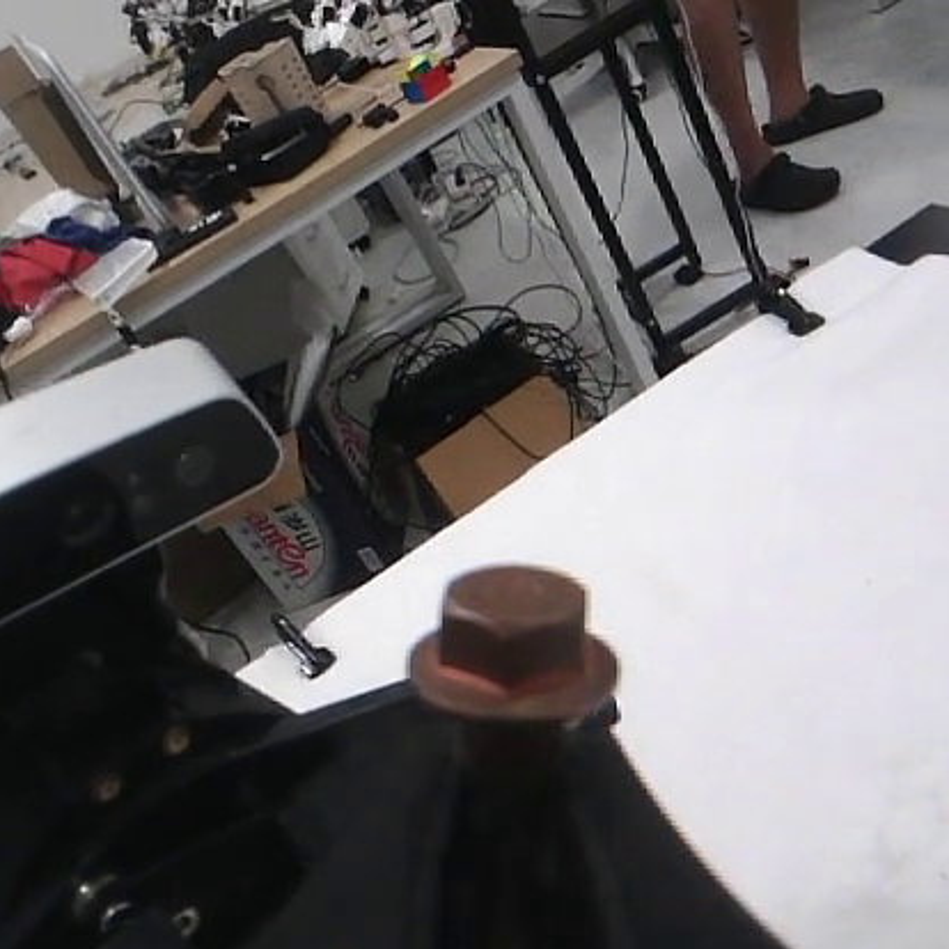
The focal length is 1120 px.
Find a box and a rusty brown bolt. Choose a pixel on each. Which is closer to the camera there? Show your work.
Box: pixel (468, 468), depth ≈ 199.1 cm
Rusty brown bolt: pixel (514, 654), depth ≈ 10.5 cm
Compare the depths: 10.5 < 199.1
Answer: rusty brown bolt
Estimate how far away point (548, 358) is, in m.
2.157
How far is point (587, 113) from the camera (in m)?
3.666
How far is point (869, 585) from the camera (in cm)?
56.5
